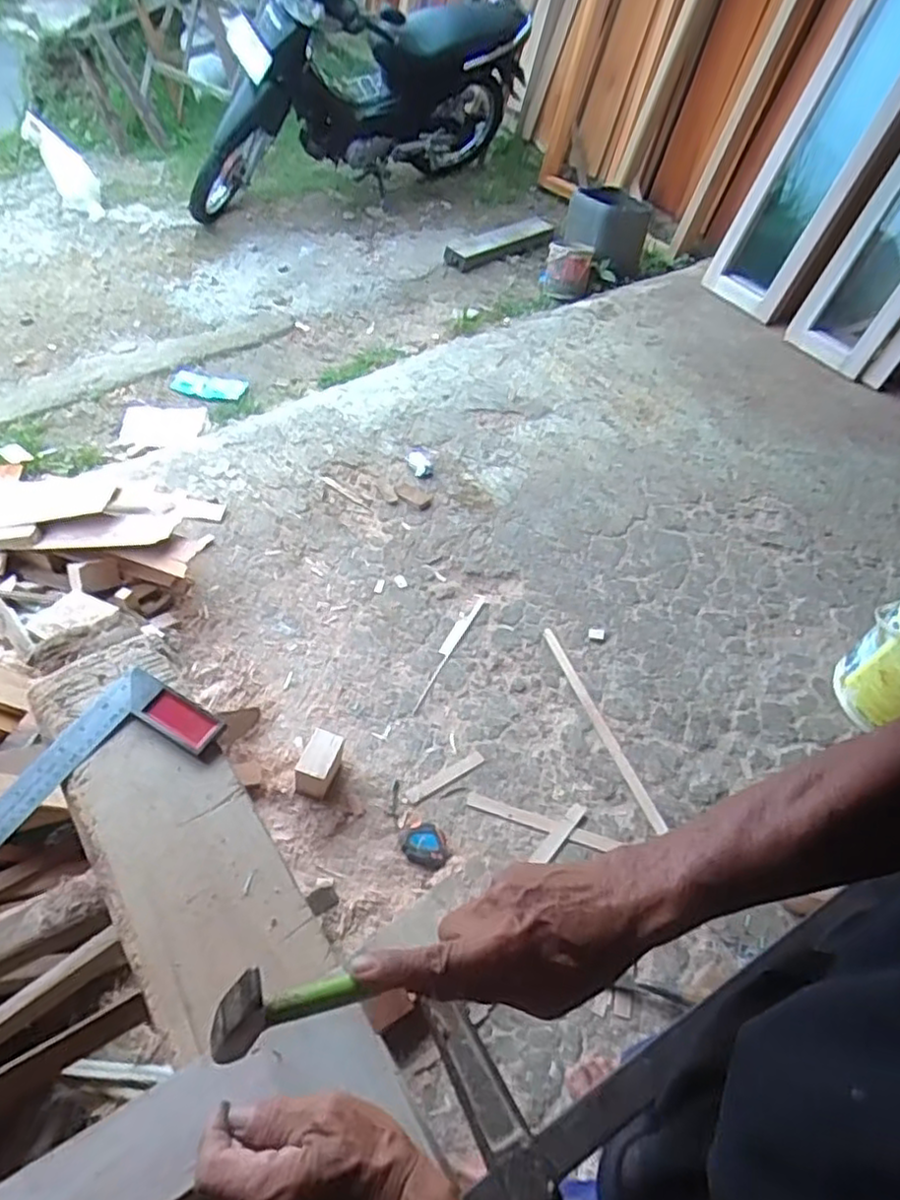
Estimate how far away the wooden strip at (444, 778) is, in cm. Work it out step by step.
Endpoints: (406, 802), (483, 756)
Actual span ≈ 18.9 cm
Span in the image = sqrt((483 - 406)^2 + (802 - 756)^2) = 90 px
Focal length ≈ 680 px
Depth = focal length * actual span / span in the image = 680 * 18.9 / 90 = 142.8 cm
